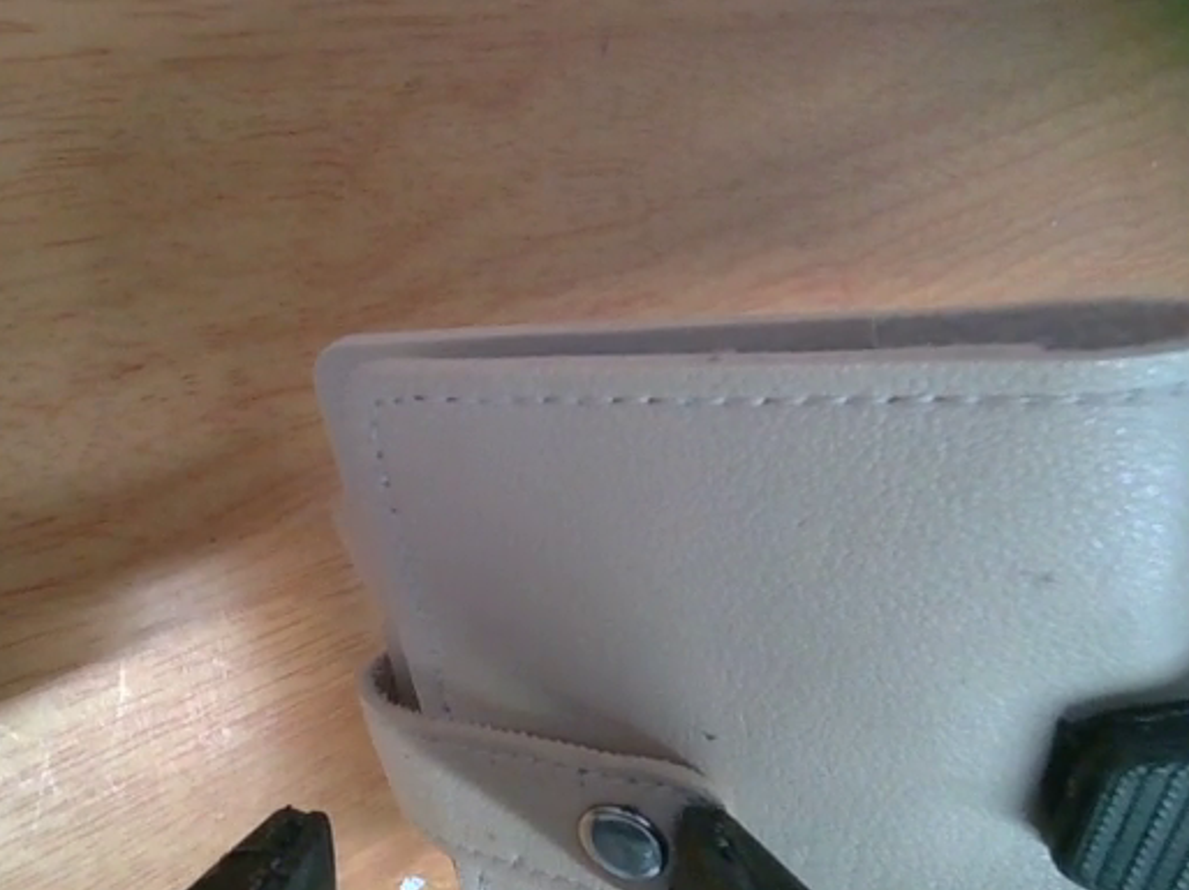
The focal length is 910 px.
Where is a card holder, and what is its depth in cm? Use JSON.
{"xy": [803, 574], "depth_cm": 7.4}
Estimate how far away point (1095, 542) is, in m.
0.067
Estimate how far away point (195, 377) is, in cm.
11.2
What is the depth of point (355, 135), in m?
0.116
